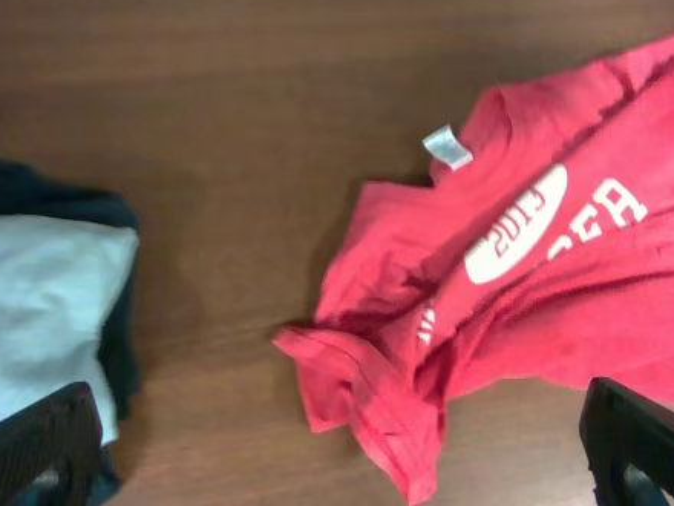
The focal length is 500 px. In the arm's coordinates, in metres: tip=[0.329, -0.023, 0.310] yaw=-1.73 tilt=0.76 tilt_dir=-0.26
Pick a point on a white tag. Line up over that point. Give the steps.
White tag: at (443, 146)
Where the gripper would land: (302, 387)
Gap right in the picture ~ 0.121 m
Gap up in the picture ~ 0.212 m
Picture right, in the arm's axes = (cos(yaw), sin(yaw)) = (cos(-1.73), sin(-1.73)) = (-0.159, -0.987)
Picture up, in the arm's axes = (-sin(yaw), cos(yaw)) = (0.987, -0.159)
Move = gap right * picture right + gap up * picture up = 0.121 * (-0.159, -0.987) + 0.212 * (0.987, -0.159) = (0.190, -0.153) m
New position = tip + move = (0.329, -0.023) + (0.190, -0.153) = (0.519, -0.176) m
Length of the move = sqrt(0.190**2 + (-0.153)**2) = 0.244 m
Lined up to begin with (within 0.02 m)? 0.244 >= 0.02, so no
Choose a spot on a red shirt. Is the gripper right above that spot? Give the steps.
Red shirt: at (613, 253)
Where the gripper would land: (302, 387)
Gap right in the picture ~ 0.285 m
Gap up in the picture ~ 0.121 m
Picture right, in the arm's axes = (cos(yaw), sin(yaw)) = (cos(-1.73), sin(-1.73)) = (-0.159, -0.987)
Picture up, in the arm's axes = (-sin(yaw), cos(yaw)) = (0.987, -0.159)
Move = gap right * picture right + gap up * picture up = 0.285 * (-0.159, -0.987) + 0.121 * (0.987, -0.159) = (0.074, -0.301) m
New position = tip + move = (0.329, -0.023) + (0.074, -0.301) = (0.403, -0.324) m
Length of the move = sqrt(0.074**2 + (-0.301)**2) = 0.310 m
Lined up (within 0.02 m)? 0.310 >= 0.02, so no
